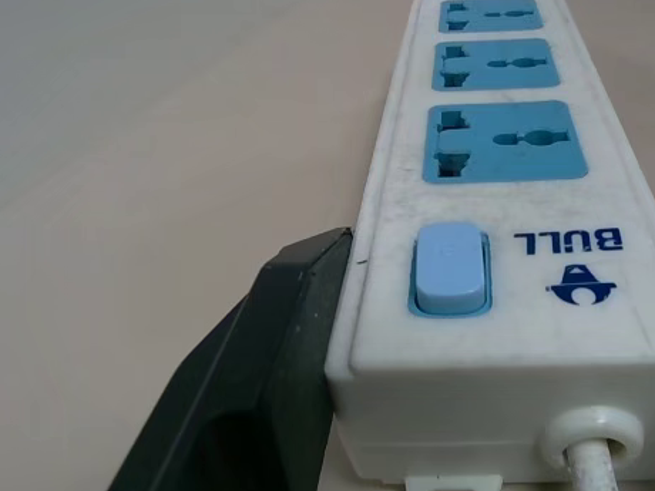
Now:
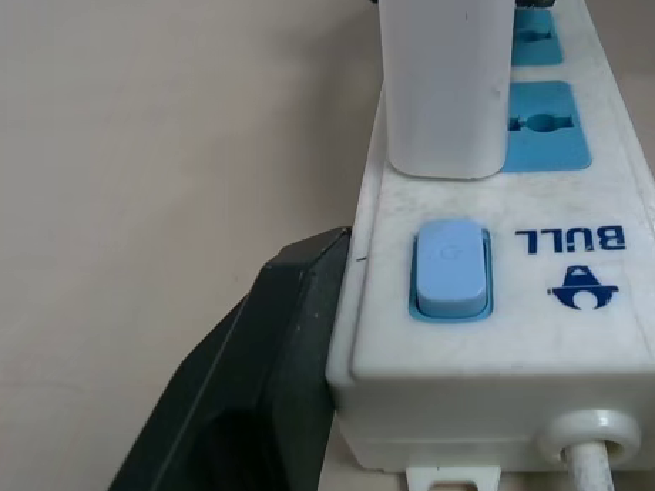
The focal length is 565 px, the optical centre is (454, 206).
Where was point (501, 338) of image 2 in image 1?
moved
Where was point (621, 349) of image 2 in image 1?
moved
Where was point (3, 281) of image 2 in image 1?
hidden
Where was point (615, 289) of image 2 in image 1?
moved
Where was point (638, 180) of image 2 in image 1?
moved
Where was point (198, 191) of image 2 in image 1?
hidden
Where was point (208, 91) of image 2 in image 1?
hidden
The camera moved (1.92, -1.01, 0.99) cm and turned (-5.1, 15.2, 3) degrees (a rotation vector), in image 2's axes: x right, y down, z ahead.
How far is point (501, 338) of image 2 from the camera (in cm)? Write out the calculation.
Match in image 1: it moved, so can't triangulate
Estimated depth ≈ 8.3 cm
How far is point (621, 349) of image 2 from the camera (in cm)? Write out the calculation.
Match in image 1: it moved, so can't triangulate
Estimated depth ≈ 8.0 cm
